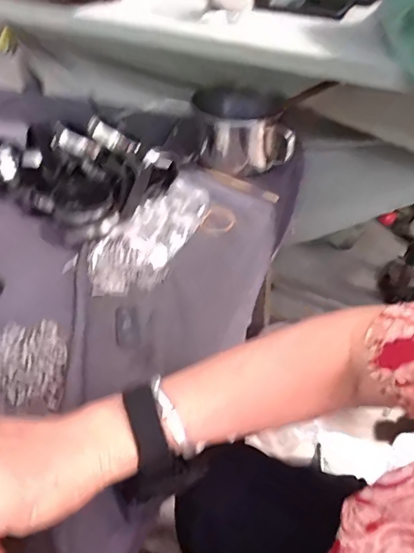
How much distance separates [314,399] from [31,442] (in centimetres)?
20.1

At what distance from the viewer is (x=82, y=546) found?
0.346m

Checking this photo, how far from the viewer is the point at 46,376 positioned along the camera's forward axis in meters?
0.456

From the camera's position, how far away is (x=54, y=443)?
1.030 feet

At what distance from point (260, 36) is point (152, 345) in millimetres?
409

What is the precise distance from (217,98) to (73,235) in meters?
0.328

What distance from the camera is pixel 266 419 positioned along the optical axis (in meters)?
0.350

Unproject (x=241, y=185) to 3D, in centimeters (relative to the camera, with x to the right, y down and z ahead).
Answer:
(5.1, -12.7, 70.2)

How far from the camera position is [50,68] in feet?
3.049

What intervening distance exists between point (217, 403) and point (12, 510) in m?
0.149

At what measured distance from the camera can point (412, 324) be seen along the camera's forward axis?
304mm

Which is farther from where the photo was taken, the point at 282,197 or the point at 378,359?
the point at 282,197

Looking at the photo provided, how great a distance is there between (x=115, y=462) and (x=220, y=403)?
84mm

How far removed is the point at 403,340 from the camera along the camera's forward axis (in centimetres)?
30.1

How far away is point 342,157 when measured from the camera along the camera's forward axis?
79.6cm

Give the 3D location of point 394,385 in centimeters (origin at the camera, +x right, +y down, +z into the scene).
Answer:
(12.4, 7.4, 30.9)

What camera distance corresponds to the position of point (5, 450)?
299 millimetres

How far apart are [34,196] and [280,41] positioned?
0.368m

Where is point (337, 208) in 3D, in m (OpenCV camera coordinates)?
(0.245, -0.121, 0.894)
